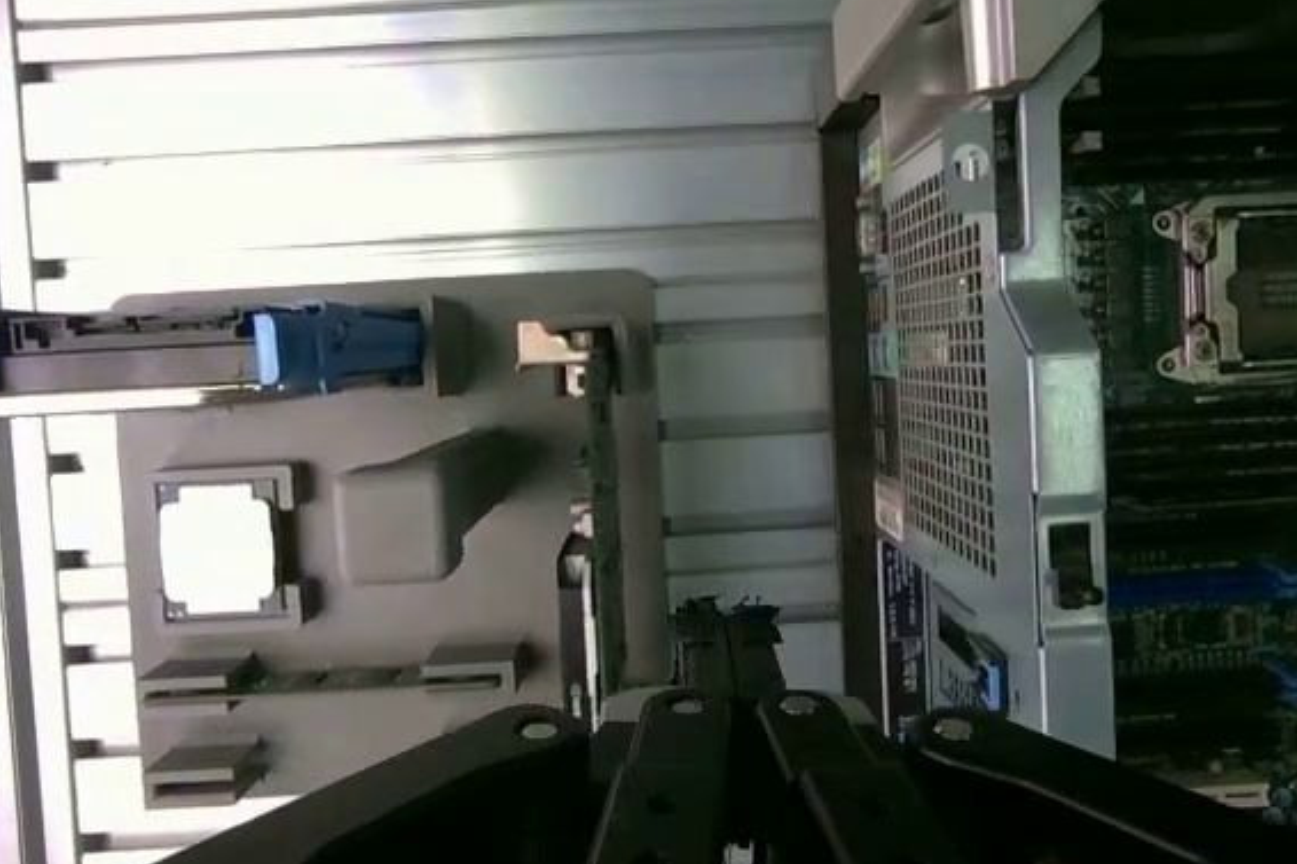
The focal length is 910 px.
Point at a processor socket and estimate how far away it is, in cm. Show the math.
Location: (1284, 273)
Opposite edges: (1279, 196), (1285, 381)
Apparent span = √((1285 − 1279)² + (381 − 196)²) = 185 px
Actual span ≈ 7.3 cm
Distance from the camera = focal length × actual span ÷ apparent span = 910 × 7.3 ÷ 185 = 35.9 cm
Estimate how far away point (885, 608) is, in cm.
35.9
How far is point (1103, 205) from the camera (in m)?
0.353
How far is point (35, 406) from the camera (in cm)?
21.7
